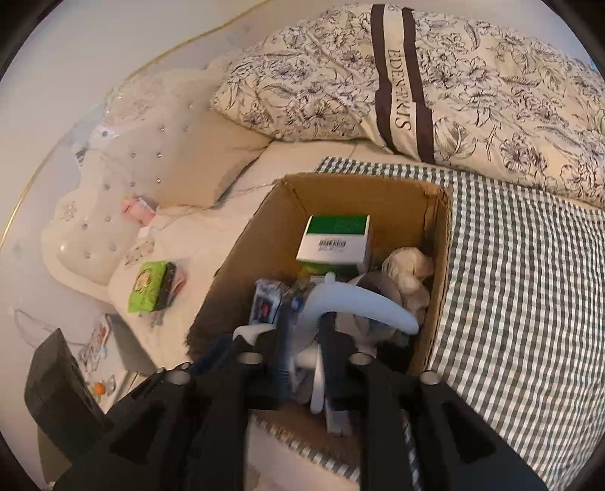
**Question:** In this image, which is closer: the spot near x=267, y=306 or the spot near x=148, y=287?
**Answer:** The spot near x=267, y=306 is closer.

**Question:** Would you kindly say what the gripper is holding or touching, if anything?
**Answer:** The gripper appears to be at a curved white object, though it's unclear whether it is holding it.

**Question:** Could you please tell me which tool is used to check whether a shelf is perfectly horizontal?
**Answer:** A spirit level

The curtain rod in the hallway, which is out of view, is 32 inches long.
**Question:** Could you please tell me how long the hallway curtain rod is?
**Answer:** 32 inches

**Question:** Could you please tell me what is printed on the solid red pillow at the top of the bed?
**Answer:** The pillow isn't solid red; it is cream with a dark floral pattern and dark stripes, and has lettering on it.

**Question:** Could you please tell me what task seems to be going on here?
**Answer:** Packing or unpacking a box

